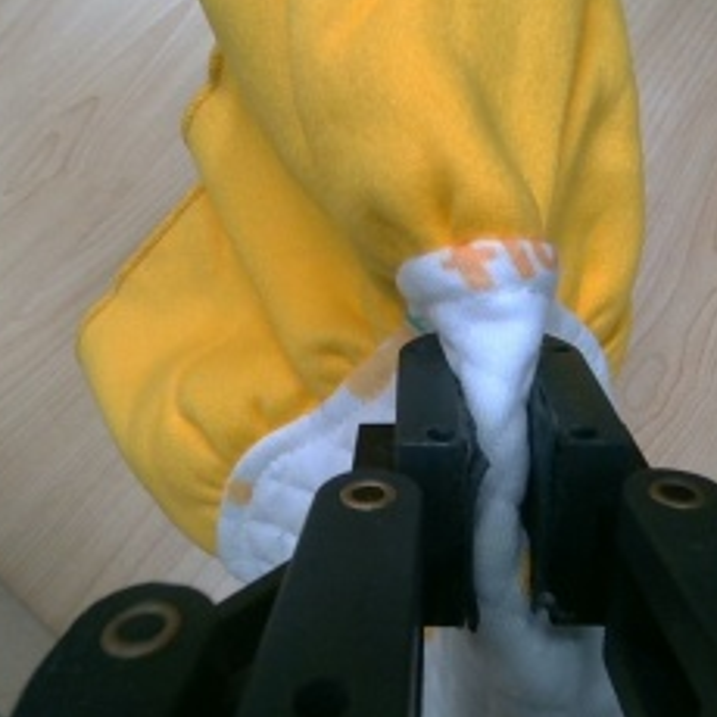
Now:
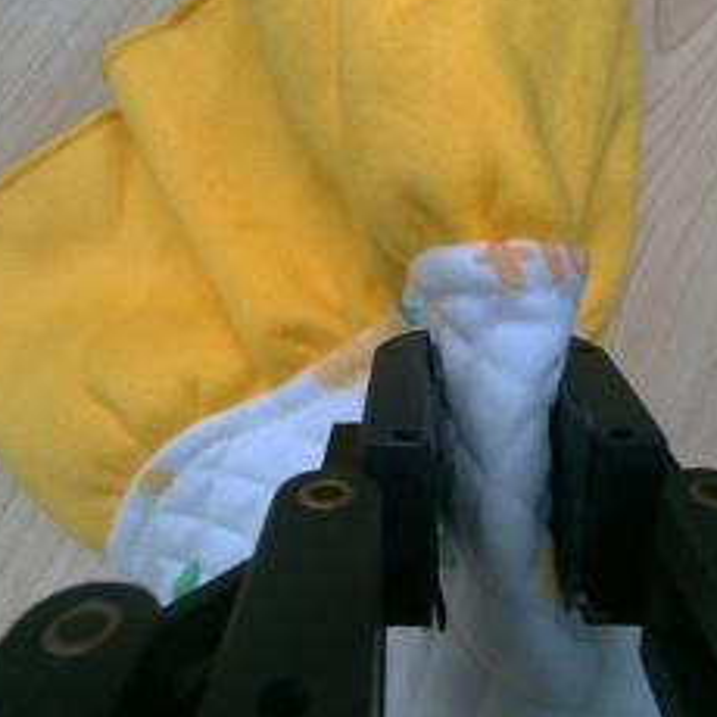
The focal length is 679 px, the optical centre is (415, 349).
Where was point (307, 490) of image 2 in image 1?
on the gripper
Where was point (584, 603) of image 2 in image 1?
on the gripper
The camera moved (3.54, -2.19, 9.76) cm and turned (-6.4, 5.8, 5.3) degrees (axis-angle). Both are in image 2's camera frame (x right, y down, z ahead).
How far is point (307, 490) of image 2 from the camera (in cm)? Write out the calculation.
Match in image 1: it moves with the camera, so can't triangulate
Estimated depth: about 7.2 cm
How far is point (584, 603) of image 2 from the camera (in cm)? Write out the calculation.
Match in image 1: it moves with the camera, so can't triangulate
Estimated depth: about 8.4 cm
